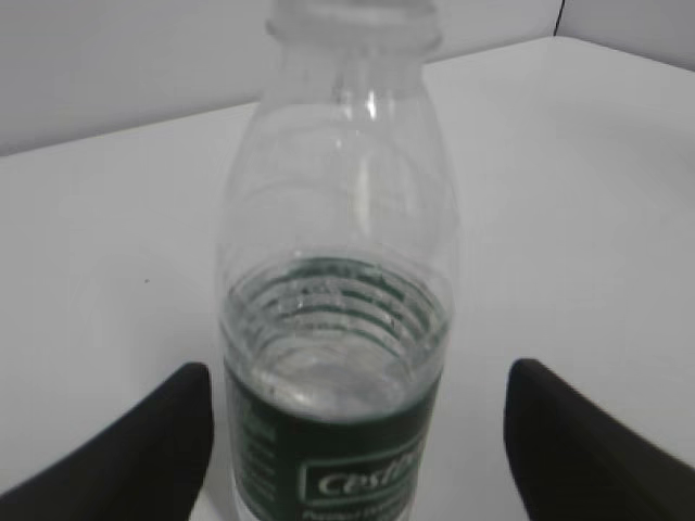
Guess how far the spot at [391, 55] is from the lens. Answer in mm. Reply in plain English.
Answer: 590mm.
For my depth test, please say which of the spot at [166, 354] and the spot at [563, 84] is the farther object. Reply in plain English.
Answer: I'd go with the spot at [563, 84].
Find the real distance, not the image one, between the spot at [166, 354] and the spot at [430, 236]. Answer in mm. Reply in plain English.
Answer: ~169mm
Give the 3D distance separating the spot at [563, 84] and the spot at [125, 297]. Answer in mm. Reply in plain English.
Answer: Approximately 512mm.
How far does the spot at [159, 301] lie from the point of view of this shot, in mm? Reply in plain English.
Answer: The spot at [159, 301] sits about 266mm away.
